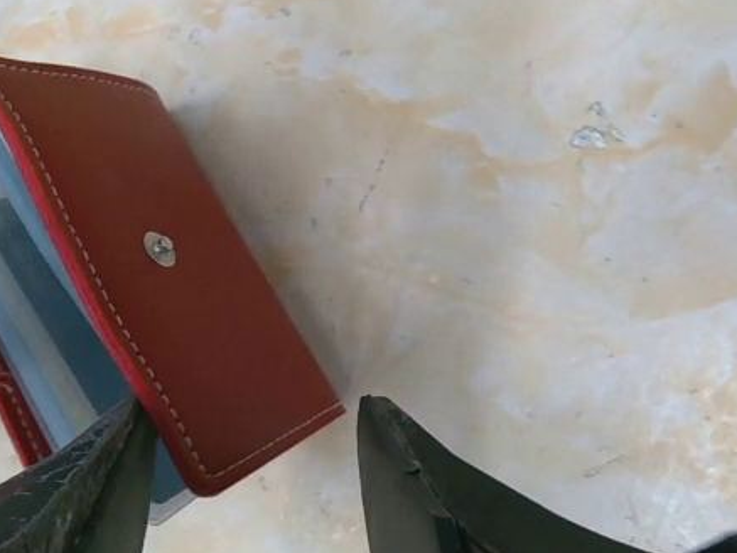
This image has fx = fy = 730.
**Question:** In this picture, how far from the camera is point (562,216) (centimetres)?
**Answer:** 19.2 centimetres

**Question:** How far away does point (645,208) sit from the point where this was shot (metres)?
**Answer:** 0.188 metres

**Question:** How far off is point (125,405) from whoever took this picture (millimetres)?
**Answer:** 129 millimetres

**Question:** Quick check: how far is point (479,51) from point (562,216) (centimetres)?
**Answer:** 4.8 centimetres

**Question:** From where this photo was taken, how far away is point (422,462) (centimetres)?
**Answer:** 10.5 centimetres

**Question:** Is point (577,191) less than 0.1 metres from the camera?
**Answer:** no

